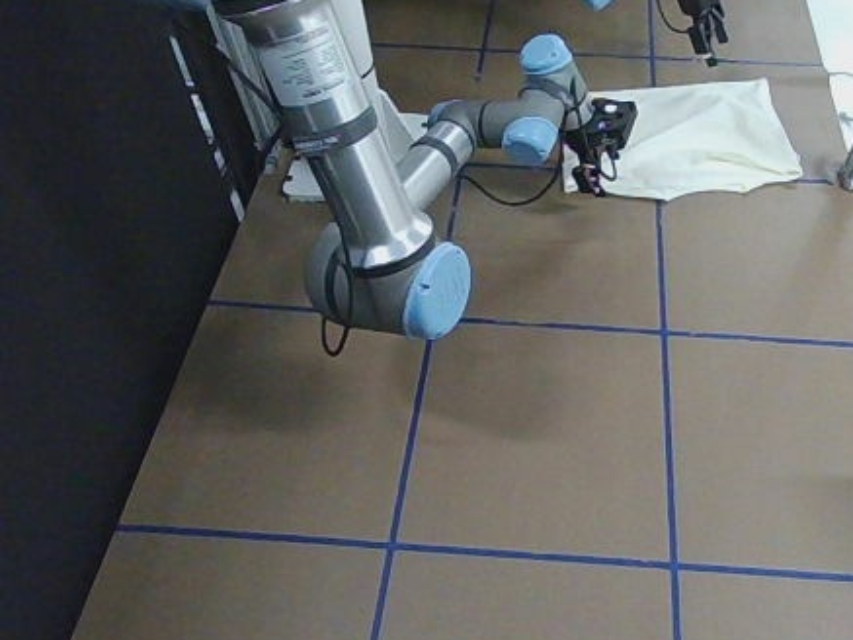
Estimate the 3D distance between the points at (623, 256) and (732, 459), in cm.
43.7
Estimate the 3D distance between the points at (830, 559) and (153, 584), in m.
0.938
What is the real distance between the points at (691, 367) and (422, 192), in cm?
51.9
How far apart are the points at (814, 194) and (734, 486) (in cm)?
68.1
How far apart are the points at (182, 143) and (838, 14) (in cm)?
172.9
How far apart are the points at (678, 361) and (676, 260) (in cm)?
22.6
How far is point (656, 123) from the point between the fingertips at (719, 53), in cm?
20.2
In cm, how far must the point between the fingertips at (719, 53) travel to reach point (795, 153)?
27.5
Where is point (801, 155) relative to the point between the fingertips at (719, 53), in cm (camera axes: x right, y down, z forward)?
15.7, 22.9, -4.8
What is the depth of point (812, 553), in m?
1.016
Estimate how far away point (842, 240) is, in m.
1.358
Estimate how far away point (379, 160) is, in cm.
75.3
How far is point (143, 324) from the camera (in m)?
1.152
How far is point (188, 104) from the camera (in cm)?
123.2
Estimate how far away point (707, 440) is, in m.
1.118
